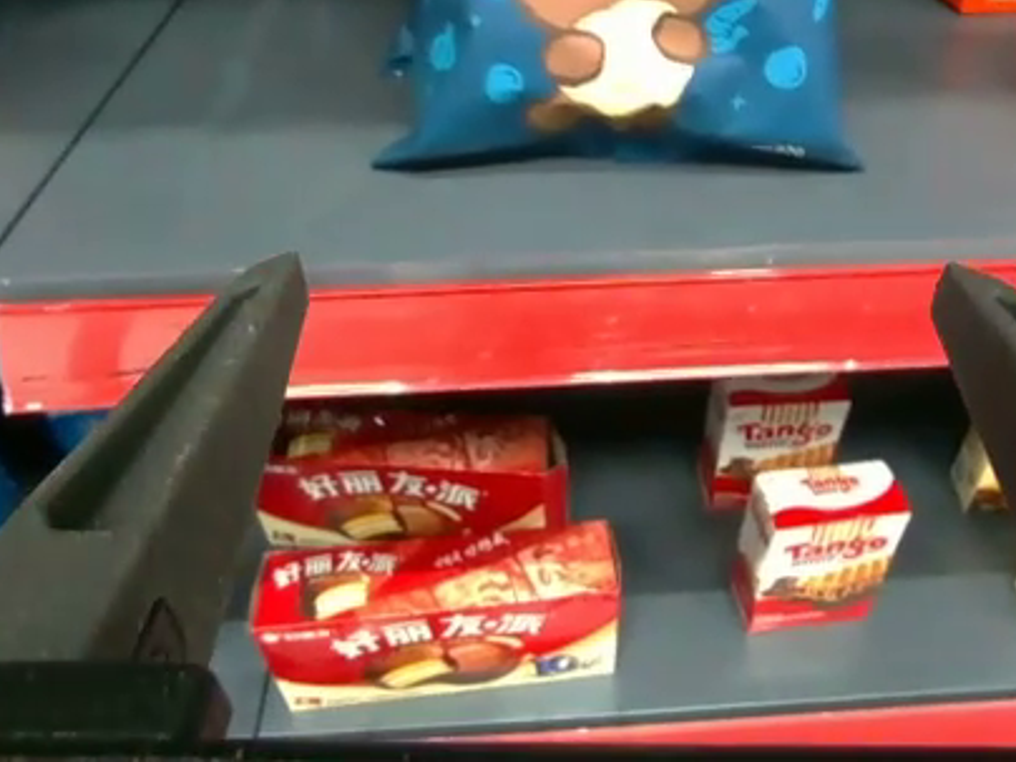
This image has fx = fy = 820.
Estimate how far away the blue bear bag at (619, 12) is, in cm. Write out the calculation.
True size ≈ 17.4 cm
Opposite edges: (413, 12), (833, 12)
Size in pixels = 833 − 413 = 420 px
Depth = focal length × true size ÷ size in pixels = 820 × 17.4 ÷ 420 = 34.0 cm
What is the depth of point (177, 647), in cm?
8.0
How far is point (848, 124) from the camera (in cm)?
39.5
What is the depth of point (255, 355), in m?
0.104
